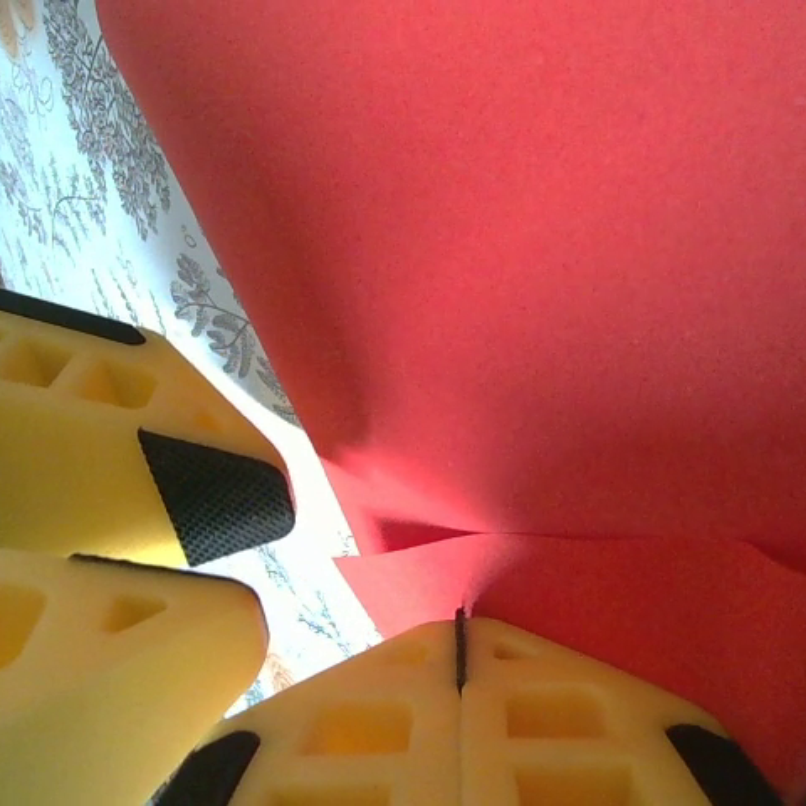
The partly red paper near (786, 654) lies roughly 49 mm from the fingertips.
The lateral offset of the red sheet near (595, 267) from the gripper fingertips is 11 mm to the right.
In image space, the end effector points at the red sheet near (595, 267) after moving up.
